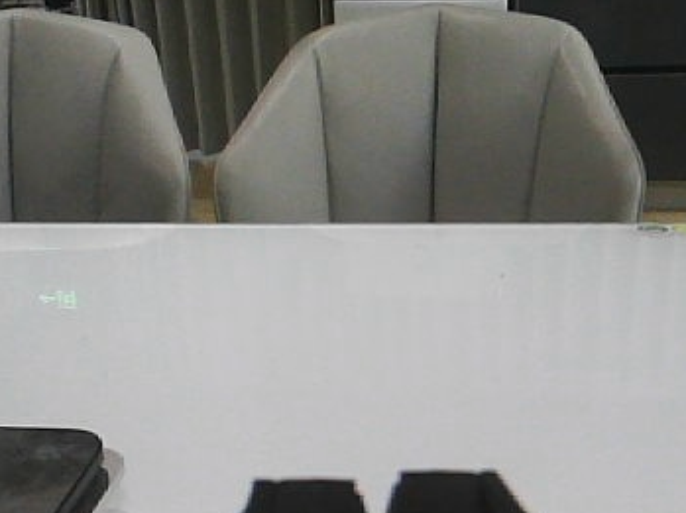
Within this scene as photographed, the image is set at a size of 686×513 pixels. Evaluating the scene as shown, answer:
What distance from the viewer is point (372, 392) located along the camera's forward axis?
58.6 centimetres

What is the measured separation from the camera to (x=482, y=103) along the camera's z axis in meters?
1.17

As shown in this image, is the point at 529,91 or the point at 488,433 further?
the point at 529,91

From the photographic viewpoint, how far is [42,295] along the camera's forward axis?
758mm

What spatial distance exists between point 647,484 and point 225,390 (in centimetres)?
25.4

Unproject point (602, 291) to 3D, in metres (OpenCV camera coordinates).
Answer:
(0.196, 0.027, 0.727)

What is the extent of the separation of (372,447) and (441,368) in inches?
4.14

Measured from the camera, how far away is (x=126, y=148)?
116.1cm

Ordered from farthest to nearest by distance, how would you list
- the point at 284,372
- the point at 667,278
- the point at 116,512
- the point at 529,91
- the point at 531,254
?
the point at 529,91 > the point at 531,254 > the point at 667,278 > the point at 284,372 > the point at 116,512

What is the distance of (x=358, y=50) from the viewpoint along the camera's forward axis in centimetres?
120.1

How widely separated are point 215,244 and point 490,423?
15.29 inches

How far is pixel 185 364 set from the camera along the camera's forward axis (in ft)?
2.07

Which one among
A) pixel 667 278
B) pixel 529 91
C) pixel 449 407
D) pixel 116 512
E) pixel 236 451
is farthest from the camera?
pixel 529 91

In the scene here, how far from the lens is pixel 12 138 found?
126.1 centimetres

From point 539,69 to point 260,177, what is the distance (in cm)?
35.1

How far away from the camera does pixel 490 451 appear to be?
0.52m

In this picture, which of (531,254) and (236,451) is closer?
(236,451)

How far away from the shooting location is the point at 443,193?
120.3 cm

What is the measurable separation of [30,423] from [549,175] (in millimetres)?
718

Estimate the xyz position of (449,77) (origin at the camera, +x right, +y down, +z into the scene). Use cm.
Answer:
(13.0, -21.9, 119.4)

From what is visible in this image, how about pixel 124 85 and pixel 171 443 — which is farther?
pixel 124 85

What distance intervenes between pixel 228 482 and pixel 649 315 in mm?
340

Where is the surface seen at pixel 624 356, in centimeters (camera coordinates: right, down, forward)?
(18.1, 6.5, 62.2)
